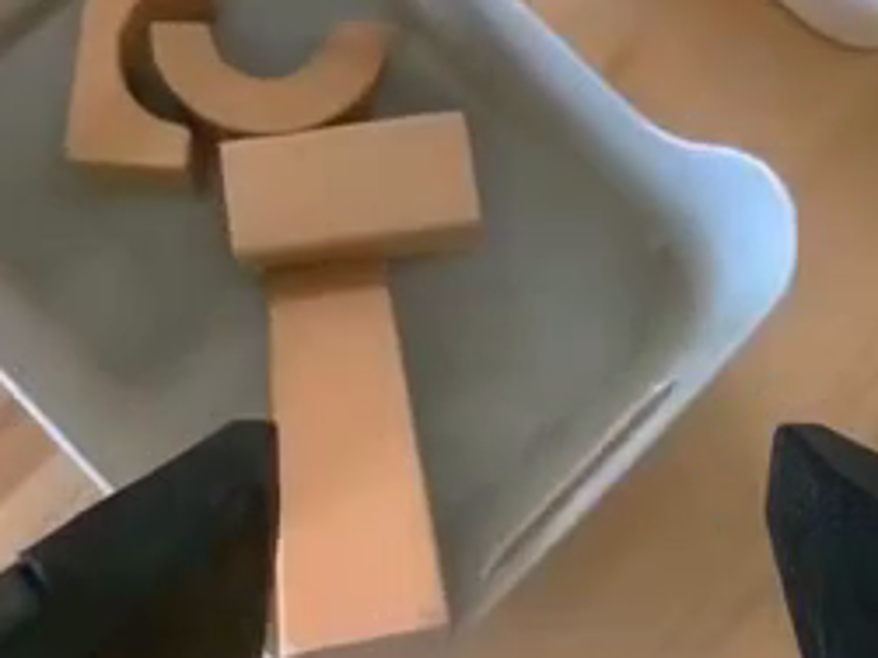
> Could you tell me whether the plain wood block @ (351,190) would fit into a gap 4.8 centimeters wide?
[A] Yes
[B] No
A
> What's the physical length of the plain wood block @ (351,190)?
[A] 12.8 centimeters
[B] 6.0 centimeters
B
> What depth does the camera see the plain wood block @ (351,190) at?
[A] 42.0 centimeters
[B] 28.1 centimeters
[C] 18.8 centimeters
B
